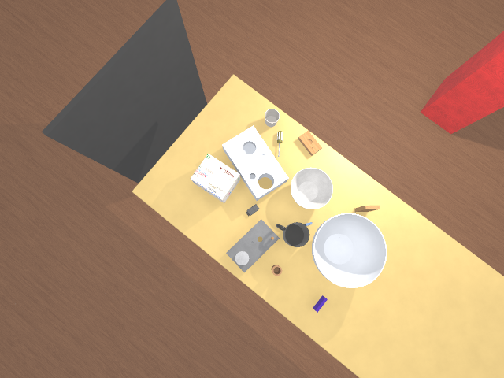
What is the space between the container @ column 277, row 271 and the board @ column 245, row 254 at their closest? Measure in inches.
2.0 in
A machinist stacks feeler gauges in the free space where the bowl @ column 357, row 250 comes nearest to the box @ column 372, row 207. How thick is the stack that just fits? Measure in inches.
1.1 in
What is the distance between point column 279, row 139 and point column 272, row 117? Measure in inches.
3.6 in
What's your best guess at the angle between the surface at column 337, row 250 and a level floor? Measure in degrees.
0 degrees
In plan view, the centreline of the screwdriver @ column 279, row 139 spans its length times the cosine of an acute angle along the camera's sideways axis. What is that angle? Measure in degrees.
85 degrees
